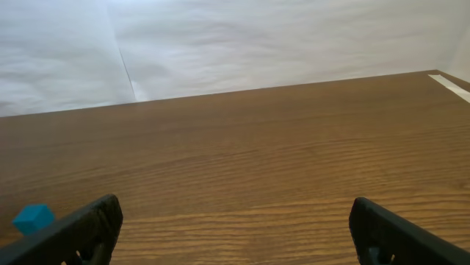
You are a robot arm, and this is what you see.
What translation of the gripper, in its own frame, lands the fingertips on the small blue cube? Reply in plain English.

Travel 25.3 centimeters left, 15.9 centimeters down and 13.7 centimeters forward.

